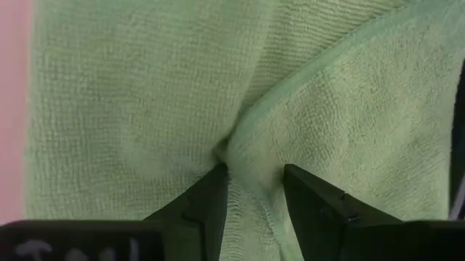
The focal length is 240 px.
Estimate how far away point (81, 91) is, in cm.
8.1
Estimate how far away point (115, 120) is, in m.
0.087
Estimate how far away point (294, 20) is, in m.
0.092
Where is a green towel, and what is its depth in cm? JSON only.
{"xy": [182, 84], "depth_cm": 8.7}
